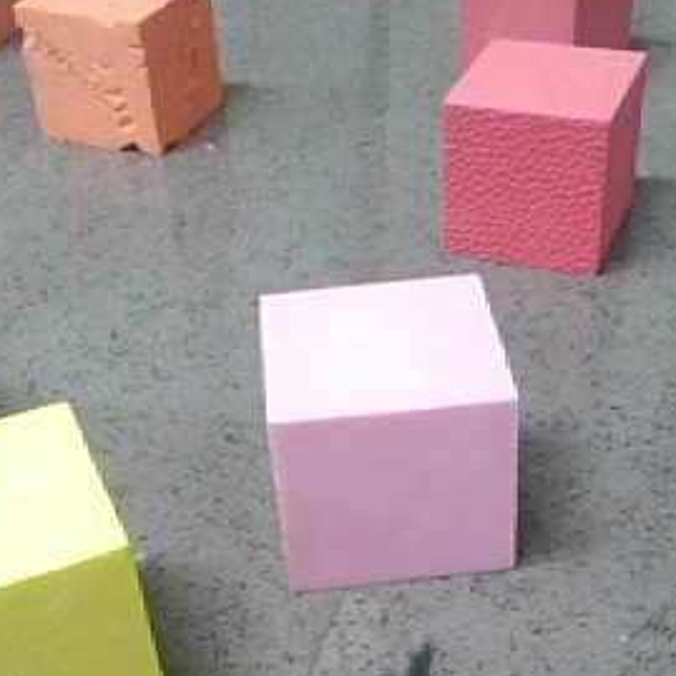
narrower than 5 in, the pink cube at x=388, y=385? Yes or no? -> yes
